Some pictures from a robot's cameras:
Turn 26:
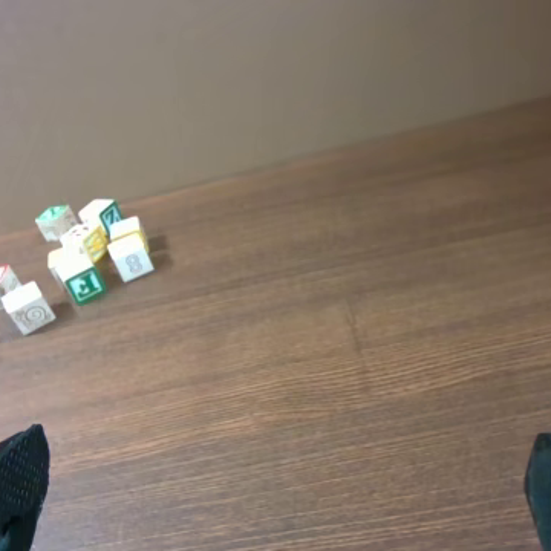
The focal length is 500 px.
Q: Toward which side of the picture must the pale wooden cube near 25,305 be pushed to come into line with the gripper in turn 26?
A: right
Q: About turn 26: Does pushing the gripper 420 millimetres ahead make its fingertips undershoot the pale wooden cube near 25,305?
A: no
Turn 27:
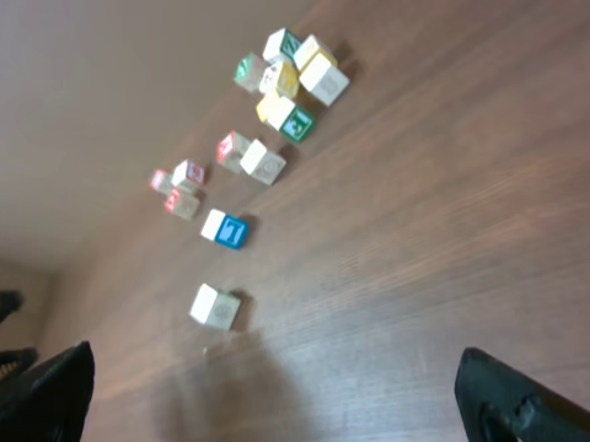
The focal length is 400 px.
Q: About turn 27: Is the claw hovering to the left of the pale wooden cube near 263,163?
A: no
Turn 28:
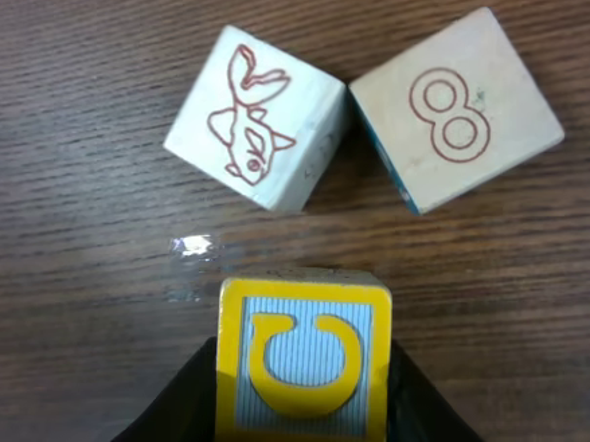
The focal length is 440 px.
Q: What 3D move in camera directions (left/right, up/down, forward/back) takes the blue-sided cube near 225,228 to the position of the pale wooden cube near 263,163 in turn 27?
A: right: 38 millimetres, up: 64 millimetres, back: 7 millimetres
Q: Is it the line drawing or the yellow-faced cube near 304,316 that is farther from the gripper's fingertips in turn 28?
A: the line drawing
